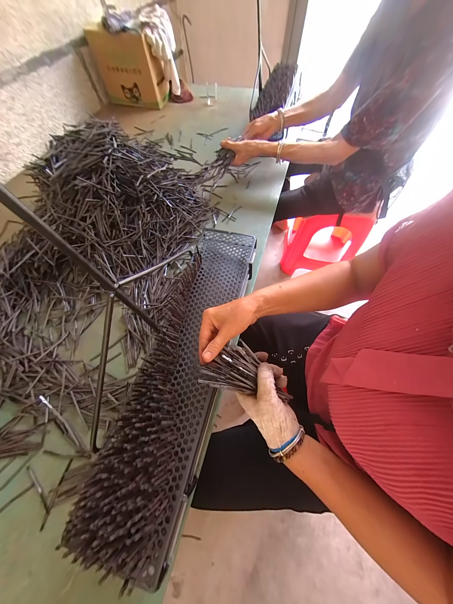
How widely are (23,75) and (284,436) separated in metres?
1.532

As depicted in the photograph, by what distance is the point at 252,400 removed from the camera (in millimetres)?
306

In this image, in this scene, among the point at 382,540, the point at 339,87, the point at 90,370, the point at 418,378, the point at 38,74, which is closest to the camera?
the point at 418,378

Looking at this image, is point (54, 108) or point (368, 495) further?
point (54, 108)

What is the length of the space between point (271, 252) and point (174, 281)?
0.998m

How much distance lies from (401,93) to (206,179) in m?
0.581

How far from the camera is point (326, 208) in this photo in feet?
2.741

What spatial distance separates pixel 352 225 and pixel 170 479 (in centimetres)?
114.1

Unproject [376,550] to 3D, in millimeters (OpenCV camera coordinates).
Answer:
(174, 288, 226)

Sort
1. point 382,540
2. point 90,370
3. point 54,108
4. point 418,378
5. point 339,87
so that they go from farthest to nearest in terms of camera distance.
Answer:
point 54,108, point 339,87, point 90,370, point 382,540, point 418,378

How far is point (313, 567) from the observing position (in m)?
0.695

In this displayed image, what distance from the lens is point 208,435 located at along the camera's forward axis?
37.9 cm

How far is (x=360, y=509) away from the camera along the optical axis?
9.38 inches

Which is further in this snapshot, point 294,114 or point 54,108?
point 54,108

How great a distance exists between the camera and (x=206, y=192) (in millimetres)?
723

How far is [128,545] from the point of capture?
23.5cm

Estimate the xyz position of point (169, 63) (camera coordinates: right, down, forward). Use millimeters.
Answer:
(-281, -1183, 969)

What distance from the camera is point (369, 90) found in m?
0.661

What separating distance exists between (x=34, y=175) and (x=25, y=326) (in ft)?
1.416

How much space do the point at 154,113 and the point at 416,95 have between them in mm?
1137

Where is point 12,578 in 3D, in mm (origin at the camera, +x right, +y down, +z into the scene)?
(-338, 436, 307)

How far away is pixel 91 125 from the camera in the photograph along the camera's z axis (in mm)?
577

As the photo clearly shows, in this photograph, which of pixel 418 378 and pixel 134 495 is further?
pixel 134 495
